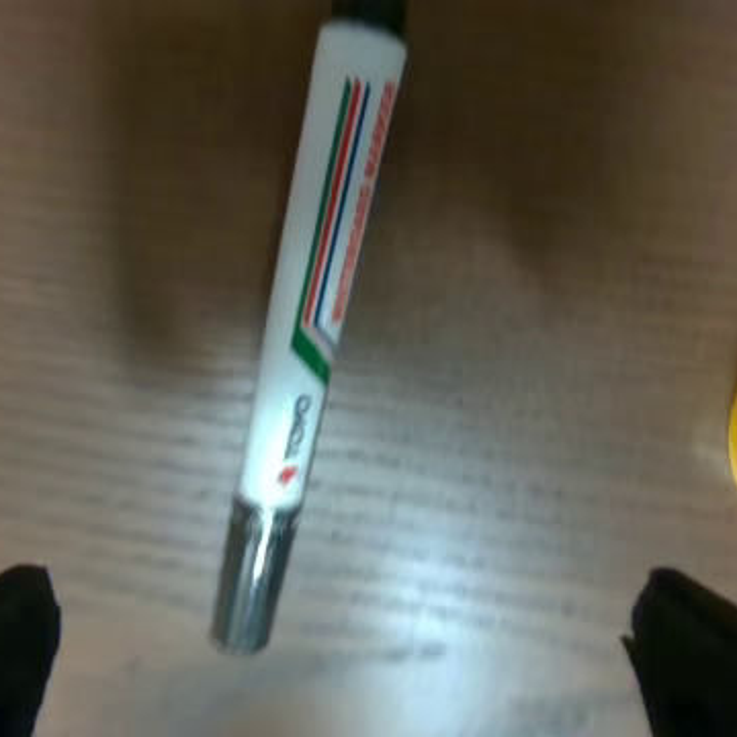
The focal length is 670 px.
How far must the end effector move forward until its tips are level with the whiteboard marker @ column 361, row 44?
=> About 5.5 centimeters along the axis.
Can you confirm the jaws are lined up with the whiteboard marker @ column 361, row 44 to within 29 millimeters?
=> No
